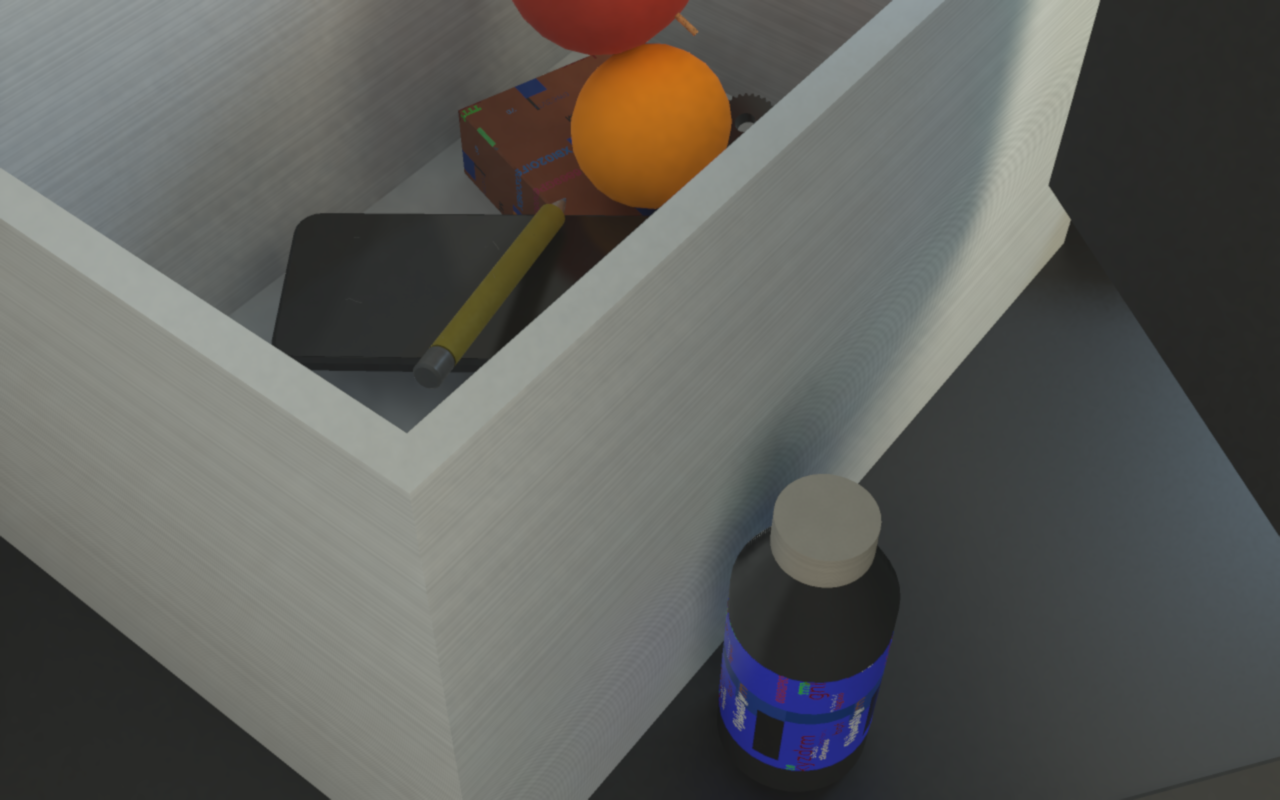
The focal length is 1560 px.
Q: Report the depth value at the bottle located at 807,637.
1: 25.8 centimetres
2: 44.3 centimetres
A: 2
Q: Depth reading at the pen located at 489,296?
1: 55.8 centimetres
2: 81.5 centimetres
A: 1
Q: Between the point at 415,481 and the point at 597,58, which is at greater depth?
1: the point at 415,481
2: the point at 597,58
A: 2
Q: Which is farther from the spot the photo was taken from, the point at 1136,346 or the point at 857,558?
1: the point at 857,558
2: the point at 1136,346
A: 2
Q: Depth comparison between the point at 779,280 and the point at 292,314: which is farther?
1: the point at 779,280
2: the point at 292,314
A: 2
